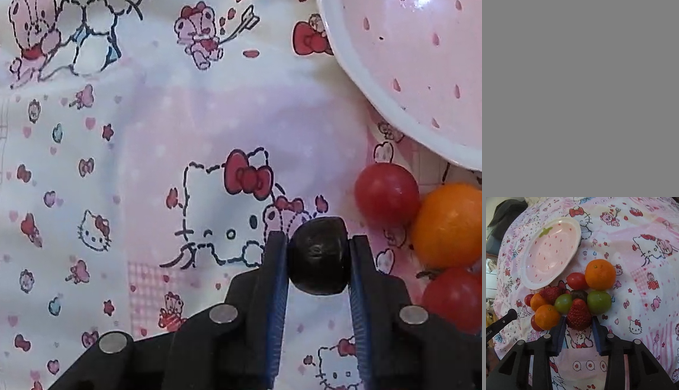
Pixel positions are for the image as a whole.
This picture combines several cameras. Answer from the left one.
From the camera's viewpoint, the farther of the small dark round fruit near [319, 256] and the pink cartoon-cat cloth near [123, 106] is the pink cartoon-cat cloth.
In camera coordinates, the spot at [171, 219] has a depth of 164 millimetres.
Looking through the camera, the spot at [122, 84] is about 166 millimetres away.
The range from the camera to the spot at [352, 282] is 99 millimetres.
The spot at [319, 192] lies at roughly 170 millimetres from the camera.
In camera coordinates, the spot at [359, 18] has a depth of 185 millimetres.
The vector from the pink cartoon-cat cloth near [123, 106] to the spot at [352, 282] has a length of 128 millimetres.
